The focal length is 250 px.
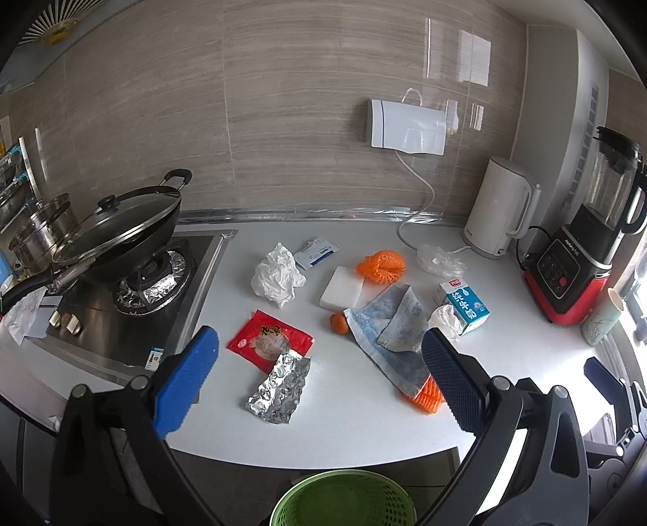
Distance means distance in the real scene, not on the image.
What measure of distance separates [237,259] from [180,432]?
1.257 feet

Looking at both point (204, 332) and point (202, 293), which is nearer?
point (204, 332)

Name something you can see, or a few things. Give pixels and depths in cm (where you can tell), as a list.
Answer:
- red packet [268,340]: 38.6 cm
- white kettle [499,208]: 48.5 cm
- green bin [344,502]
- white counter [344,421]: 29.2 cm
- red-based blender [582,259]
- small orange fruit [338,323]: 39.7 cm

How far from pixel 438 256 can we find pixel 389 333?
0.705 ft

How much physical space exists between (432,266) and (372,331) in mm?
204

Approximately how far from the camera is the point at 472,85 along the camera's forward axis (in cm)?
41.8

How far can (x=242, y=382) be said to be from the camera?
333 mm

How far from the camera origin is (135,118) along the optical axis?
0.444 m

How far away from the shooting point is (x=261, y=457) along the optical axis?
9.72 inches

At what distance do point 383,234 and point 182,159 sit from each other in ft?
1.870

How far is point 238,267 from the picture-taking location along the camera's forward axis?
526 mm

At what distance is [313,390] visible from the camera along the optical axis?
33.0 centimetres

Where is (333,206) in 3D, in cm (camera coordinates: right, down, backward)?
(4.1, -15.5, -66.2)

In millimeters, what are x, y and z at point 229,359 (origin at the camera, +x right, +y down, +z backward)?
(-142, 154, -360)

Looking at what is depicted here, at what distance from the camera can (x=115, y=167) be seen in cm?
52.5

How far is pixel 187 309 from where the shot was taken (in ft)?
1.388

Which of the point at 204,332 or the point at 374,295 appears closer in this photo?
the point at 204,332
